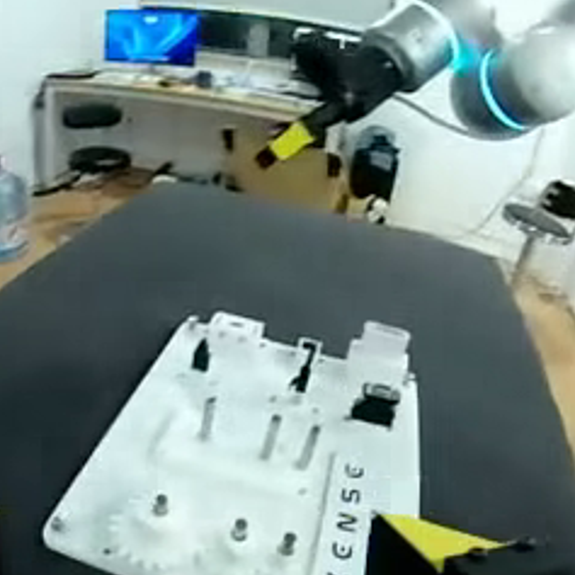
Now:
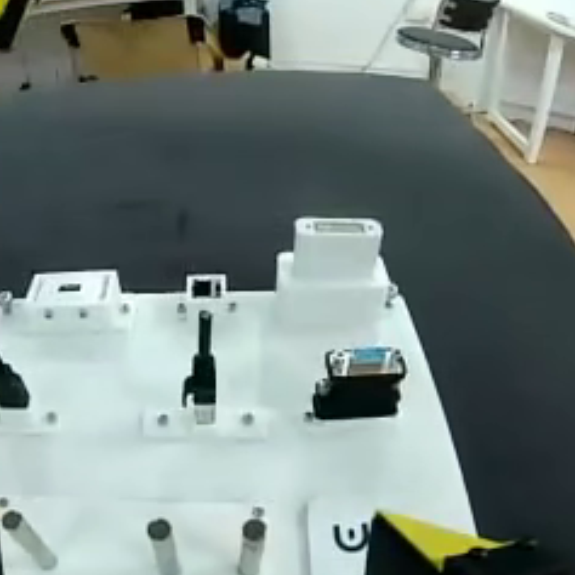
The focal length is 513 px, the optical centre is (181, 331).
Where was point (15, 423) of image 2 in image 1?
[196, 380]
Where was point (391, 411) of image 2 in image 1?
[387, 423]
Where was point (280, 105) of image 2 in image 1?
[380, 255]
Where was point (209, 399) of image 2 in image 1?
[301, 393]
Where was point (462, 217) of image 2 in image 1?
[473, 354]
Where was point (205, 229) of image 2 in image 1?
[312, 320]
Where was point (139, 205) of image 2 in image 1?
[275, 295]
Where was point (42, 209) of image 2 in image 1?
[213, 278]
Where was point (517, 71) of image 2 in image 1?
out of view
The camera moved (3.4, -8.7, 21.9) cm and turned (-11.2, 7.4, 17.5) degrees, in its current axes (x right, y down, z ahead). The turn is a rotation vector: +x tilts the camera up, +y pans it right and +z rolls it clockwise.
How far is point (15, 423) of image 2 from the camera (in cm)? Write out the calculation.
In image 1: (196, 380)
Lens distortion: too large to triangulate
Depth ≈ 24.4 cm
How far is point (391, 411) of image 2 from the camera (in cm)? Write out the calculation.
In image 1: (387, 423)
Lens distortion: too large to triangulate
Depth ≈ 21.9 cm
